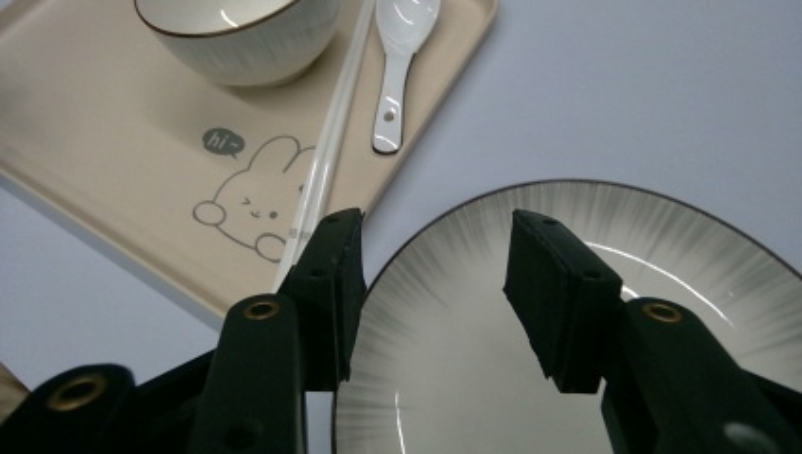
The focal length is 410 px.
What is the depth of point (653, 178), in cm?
20.9
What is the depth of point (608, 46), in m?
0.250
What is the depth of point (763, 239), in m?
0.188
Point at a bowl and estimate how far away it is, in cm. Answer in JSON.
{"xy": [235, 36], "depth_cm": 20.0}
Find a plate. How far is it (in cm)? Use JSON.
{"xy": [681, 284], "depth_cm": 17.1}
